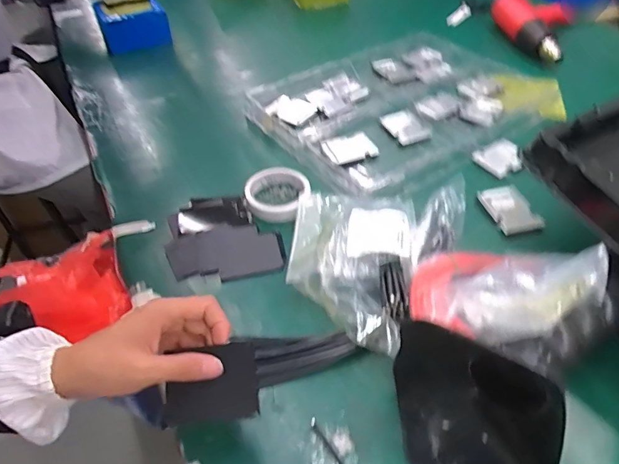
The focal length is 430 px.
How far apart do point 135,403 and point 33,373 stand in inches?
14.96

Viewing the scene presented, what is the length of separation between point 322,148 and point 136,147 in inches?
12.27

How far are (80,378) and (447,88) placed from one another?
742mm

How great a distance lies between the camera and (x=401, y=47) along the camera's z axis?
0.897 meters

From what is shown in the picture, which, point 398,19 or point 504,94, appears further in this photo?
point 398,19

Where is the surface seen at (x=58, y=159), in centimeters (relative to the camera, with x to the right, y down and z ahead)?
(-46.6, -13.4, 79.8)

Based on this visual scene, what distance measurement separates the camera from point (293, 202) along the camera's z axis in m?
0.595

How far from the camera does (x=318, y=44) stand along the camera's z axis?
135.2 cm

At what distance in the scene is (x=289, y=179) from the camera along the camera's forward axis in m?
0.642

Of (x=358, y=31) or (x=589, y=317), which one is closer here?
(x=589, y=317)

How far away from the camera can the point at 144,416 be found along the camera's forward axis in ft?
2.187

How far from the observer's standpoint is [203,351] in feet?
1.145

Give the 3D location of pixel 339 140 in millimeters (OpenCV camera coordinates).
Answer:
(51, -155, 729)

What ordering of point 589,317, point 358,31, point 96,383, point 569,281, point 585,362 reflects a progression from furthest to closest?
point 358,31 → point 585,362 → point 589,317 → point 569,281 → point 96,383

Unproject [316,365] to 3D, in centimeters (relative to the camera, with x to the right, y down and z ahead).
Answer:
(0.7, 13.6, 43.6)

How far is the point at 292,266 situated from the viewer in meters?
0.500

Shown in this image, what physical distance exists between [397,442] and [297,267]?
205 millimetres

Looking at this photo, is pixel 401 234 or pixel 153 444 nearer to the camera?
pixel 401 234

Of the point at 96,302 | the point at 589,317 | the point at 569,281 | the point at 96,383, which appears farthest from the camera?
the point at 96,302

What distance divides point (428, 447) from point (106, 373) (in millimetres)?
278

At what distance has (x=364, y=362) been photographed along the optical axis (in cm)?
43.6

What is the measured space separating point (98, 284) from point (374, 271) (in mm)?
330

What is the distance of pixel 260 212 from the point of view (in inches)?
23.43
